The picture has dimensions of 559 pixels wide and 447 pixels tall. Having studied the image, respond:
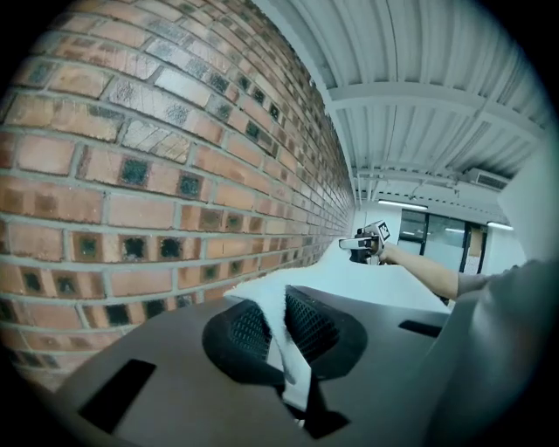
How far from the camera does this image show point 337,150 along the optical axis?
3.425 ft

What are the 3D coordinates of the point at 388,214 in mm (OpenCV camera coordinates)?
(3131, -187, 3073)

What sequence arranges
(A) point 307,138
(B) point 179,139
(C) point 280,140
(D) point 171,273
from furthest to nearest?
(A) point 307,138 → (C) point 280,140 → (D) point 171,273 → (B) point 179,139

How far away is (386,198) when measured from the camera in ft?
10.222

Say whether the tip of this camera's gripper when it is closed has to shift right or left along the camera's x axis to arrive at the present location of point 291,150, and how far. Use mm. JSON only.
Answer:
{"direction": "right", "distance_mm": 46}

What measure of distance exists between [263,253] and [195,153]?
1.087 feet

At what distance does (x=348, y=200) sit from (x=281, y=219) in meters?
1.901

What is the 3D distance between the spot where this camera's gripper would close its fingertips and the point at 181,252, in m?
0.216

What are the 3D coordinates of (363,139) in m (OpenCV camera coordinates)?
(1.206, -1.136, 1.467)

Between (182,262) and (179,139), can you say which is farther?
(182,262)

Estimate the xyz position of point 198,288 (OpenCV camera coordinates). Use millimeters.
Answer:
(-173, 150, 250)

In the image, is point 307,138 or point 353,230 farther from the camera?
point 353,230

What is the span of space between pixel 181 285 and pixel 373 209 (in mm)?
4297

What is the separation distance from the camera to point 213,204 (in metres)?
0.260

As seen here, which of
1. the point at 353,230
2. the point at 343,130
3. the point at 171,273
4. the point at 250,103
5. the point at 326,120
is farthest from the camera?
the point at 353,230

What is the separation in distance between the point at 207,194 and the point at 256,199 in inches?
5.55

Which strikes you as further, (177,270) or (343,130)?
(343,130)

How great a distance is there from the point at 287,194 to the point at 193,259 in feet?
1.209

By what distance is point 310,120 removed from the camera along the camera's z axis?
553mm

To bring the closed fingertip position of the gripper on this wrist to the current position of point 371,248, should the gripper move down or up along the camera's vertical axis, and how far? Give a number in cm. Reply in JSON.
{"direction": "down", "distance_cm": 2.9}

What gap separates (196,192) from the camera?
0.227 metres

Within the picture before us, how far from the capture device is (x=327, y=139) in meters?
0.779

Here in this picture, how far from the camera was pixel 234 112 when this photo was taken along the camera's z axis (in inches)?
9.82

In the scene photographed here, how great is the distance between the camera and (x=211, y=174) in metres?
0.245

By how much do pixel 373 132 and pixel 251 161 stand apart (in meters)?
1.878

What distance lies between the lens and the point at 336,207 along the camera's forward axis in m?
1.255

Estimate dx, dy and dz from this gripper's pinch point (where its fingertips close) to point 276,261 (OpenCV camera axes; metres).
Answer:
(-0.009, 0.101, 0.380)
